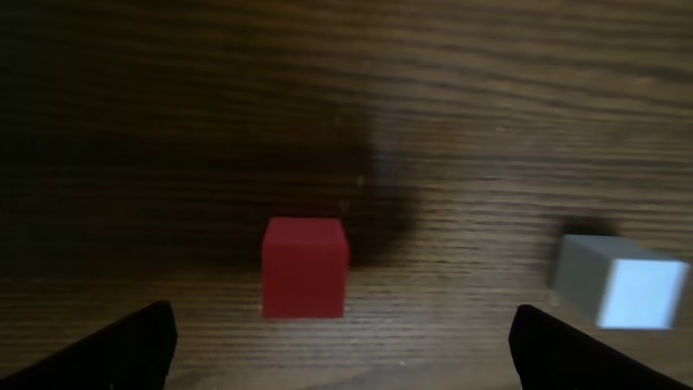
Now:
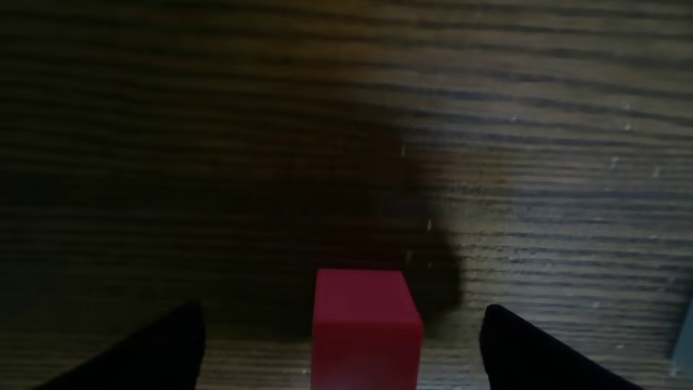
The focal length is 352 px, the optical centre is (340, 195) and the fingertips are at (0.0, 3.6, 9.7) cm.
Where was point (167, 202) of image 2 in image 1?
[143, 160]
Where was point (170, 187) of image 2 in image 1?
[146, 148]
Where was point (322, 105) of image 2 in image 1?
[271, 83]
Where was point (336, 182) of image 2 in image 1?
[284, 145]
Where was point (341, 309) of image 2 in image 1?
[286, 238]
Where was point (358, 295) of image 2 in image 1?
[302, 229]
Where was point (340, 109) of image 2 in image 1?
[286, 87]
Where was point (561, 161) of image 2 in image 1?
[457, 131]
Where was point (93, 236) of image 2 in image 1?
[78, 189]
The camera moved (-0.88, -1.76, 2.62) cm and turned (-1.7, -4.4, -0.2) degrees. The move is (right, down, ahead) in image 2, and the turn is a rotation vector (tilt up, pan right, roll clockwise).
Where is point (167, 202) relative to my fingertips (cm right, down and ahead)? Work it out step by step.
In image 1: (143, 160)
Lens distortion: small
With the camera's turn undone = (143, 160) rotated by (1.7, 4.4, 0.2) degrees = (177, 150)
Parallax in y = 150 − 202 = -52 px
Pixels from centre = 150 − 195 = -45 px
Depth = (focal length × move down − pixels from centre × move ahead) ÷ parallax = (352 × (-1.76) − (-45) × 2.62) ÷ (-52) = (-619.52 − (-117.9)) ÷ (-52) = -501.62 ÷ (-52) = 9.6 cm
Right of the camera = (x − centre x) × depth ÷ focal length = (167 − 340) × 9.6 ÷ 352 = -4.7 cm
Down from the camera = (y − centre y) × depth ÷ focal length = (202 − 195) × 9.6 ÷ 352 = 0.2 cm
Offset = (right, down, depth) − fingertips = (-4.7, 0.2, 9.6) − (0.0, 3.6, 9.7) = (-4.7, -3.4, -0.1) cm
Between the fingers? no
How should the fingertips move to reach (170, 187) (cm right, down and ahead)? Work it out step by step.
In image 1: (146, 148)
Lens distortion: small
With the camera's turn undone = (146, 148) rotated by (1.7, 4.4, 0.2) degrees = (179, 139)
Parallax in y = 139 − 187 = -48 px
Pixels from centre = 139 − 195 = -56 px
Depth = (focal length × move down − pixels from centre × move ahead) ÷ parallax = (352 × (-1.76) − (-56) × 2.62) ÷ (-48) = (-619.52 − (-146.72)) ÷ (-48) = -472.8 ÷ (-48) = 9.8 cm
Right of the camera = (x − centre x) × depth ÷ focal length = (170 − 340) × 9.8 ÷ 352 = -4.7 cm
Down from the camera = (y − centre y) × depth ÷ focal length = (187 − 195) × 9.8 ÷ 352 = -0.2 cm
Offset = (right, down, depth) − fingertips = (-4.7, -0.2, 9.8) − (0.0, 3.6, 9.7) = (-4.7, -3.8, 0.1) cm
Between the fingers? no
